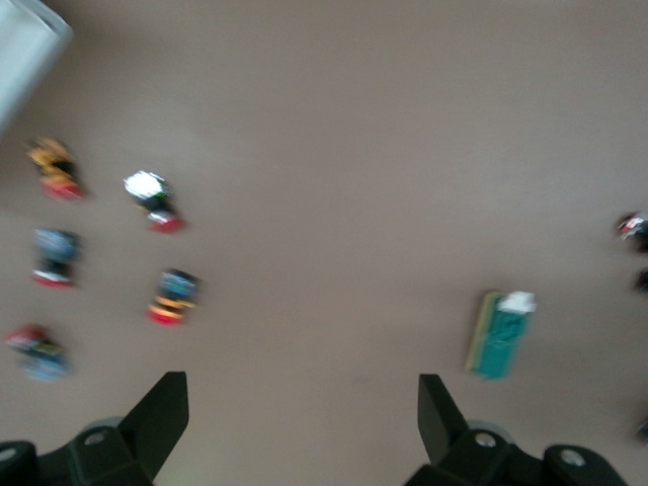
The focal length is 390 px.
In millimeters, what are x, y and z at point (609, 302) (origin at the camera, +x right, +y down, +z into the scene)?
(432, 84, 596)

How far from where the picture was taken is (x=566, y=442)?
618mm

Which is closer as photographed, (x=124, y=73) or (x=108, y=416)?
(x=124, y=73)

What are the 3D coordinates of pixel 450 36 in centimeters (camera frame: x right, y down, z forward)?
(17.4, -29.8, 55.1)

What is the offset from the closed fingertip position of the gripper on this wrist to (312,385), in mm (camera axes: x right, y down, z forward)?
(-12, 148, 434)

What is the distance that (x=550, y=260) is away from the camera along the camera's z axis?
1.928 feet

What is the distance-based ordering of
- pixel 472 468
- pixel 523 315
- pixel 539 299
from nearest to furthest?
pixel 472 468 → pixel 523 315 → pixel 539 299

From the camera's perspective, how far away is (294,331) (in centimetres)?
58.9

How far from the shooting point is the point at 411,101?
55.9 cm

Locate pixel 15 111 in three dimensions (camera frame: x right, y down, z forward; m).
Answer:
(-0.439, -0.191, 0.549)

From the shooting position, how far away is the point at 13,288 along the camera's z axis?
57.3 centimetres

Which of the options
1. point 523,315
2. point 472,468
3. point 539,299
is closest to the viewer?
point 472,468

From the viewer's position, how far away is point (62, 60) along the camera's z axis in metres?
0.544

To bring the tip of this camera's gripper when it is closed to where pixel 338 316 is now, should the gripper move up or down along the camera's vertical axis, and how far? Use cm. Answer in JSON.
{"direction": "down", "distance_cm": 4.1}

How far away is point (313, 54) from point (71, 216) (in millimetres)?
419

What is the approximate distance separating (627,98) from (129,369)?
838mm

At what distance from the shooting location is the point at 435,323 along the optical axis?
23.35 inches

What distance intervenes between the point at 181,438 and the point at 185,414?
524 millimetres

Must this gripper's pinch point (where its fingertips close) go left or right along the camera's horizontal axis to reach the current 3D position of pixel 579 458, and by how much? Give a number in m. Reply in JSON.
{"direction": "right", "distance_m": 0.072}

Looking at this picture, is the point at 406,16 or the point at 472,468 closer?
the point at 472,468

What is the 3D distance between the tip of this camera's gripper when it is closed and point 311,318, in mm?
426

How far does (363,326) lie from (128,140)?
436mm

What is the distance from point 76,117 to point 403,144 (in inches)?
18.39

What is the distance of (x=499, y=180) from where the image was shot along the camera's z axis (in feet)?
1.882

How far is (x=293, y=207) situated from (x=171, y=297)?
0.699 ft

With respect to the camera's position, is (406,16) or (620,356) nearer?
(406,16)

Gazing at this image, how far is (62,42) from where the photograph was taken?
1.774 ft
